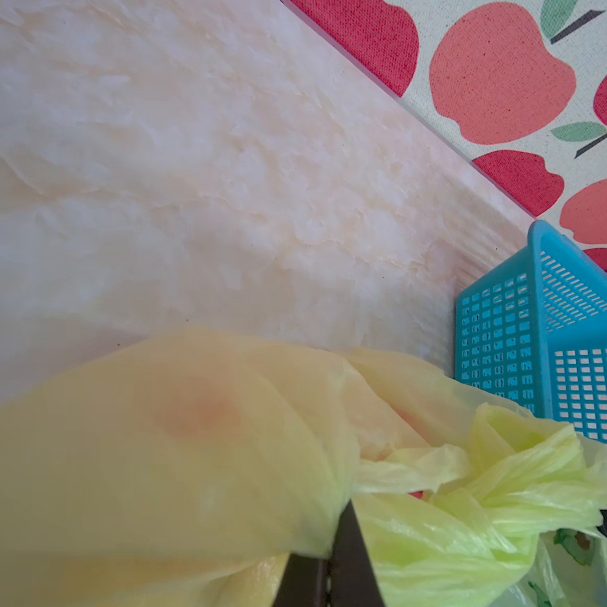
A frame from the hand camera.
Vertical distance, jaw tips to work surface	14.6 centimeters
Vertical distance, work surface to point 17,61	0.0 centimeters
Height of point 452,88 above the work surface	2.8 centimeters
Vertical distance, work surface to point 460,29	7.3 centimeters
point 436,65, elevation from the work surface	3.4 centimeters
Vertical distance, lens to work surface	23.2 centimeters
